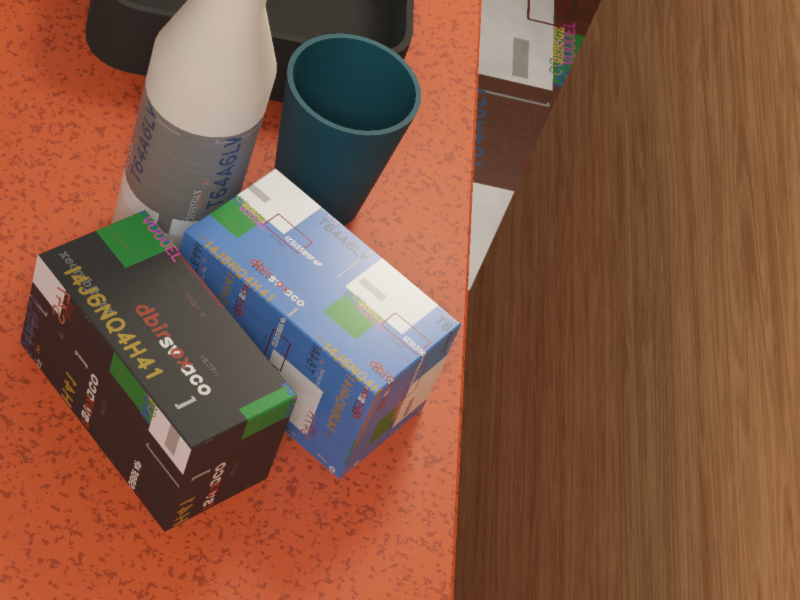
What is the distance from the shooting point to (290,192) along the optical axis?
1062 millimetres

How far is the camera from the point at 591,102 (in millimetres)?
1448

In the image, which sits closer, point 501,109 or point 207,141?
point 207,141

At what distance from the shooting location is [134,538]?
100.1cm

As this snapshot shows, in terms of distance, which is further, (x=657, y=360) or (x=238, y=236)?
(x=657, y=360)

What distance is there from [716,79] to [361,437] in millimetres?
302

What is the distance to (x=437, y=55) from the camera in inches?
49.63

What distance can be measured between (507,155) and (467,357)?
475mm

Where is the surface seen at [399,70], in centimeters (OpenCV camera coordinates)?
(0.0, -12.1, 112.1)

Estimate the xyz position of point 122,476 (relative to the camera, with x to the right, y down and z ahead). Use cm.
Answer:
(-13.4, 8.5, 102.0)

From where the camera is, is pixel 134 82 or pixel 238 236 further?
pixel 134 82

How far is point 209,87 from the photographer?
0.992m

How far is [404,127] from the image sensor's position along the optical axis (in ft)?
3.582

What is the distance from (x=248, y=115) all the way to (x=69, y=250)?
0.107 meters

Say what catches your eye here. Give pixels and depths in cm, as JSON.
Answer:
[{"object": "box", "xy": [323, 317], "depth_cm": 101.7}]

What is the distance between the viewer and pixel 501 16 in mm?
2241

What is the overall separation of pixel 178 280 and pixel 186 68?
0.101 meters

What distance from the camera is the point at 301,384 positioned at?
1.031 m
